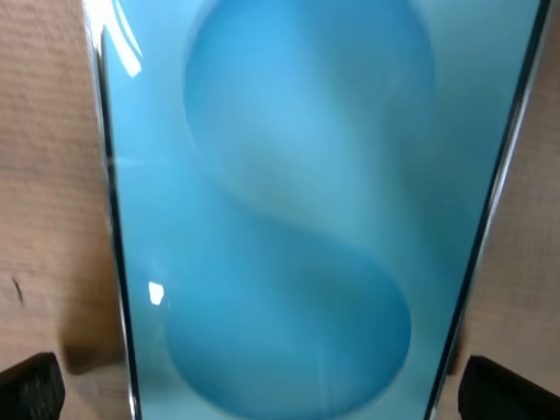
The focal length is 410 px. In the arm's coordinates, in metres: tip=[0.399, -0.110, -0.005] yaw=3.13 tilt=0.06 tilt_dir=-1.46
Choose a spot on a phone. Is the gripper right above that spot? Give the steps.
Phone: pixel (308, 119)
Spot straight below the gripper: (264, 369)
Error right in the image ≈ 0.008 m
Error up in the image ≈ 0.057 m
Image right, in the arm's axes = (cos(yaw), sin(yaw)) = (cos(3.13), sin(3.13)) = (-1.000, 0.012)
Image up, in the arm's axes = (-sin(yaw), cos(yaw)) = (-0.012, -1.000)
Move = error right × image right + error up × image up = 0.008 × (-1.000, 0.012) + 0.057 × (-0.012, -1.000) = (-0.009, -0.057) m
New position = tip + move = (0.399, -0.110) + (-0.009, -0.057) = (0.390, -0.167) m
Distance to move = √((-0.009)² + (-0.057)²) = 0.058 m
Lined up (within 0.02 m)? 0.058 ≥ 0.02, so no
